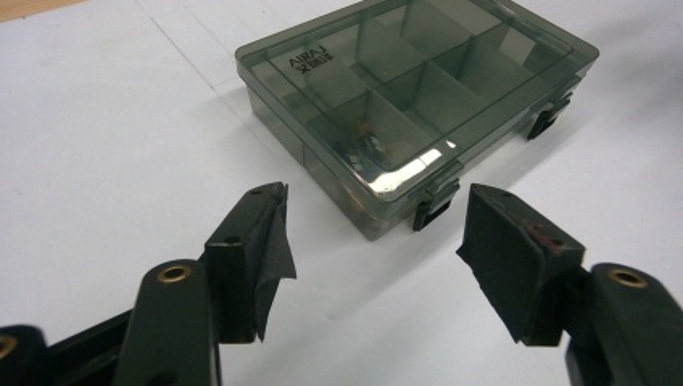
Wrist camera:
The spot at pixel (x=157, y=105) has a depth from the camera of 23.6 cm.
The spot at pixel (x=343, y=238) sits 19.3 cm from the camera.
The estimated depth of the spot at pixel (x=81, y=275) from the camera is 16.9 cm.
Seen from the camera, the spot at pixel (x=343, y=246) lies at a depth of 19.0 cm.
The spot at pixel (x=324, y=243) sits 19.0 cm from the camera.
